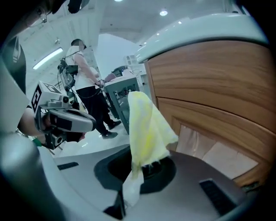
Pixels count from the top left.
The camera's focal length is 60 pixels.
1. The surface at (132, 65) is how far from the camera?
About 127.2 inches.
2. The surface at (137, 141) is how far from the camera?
About 3.2 inches.
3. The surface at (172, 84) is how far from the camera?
About 3.3 inches.
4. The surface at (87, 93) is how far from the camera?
About 25.8 inches.
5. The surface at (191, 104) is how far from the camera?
About 2.9 inches.
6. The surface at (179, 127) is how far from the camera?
About 4.4 inches.
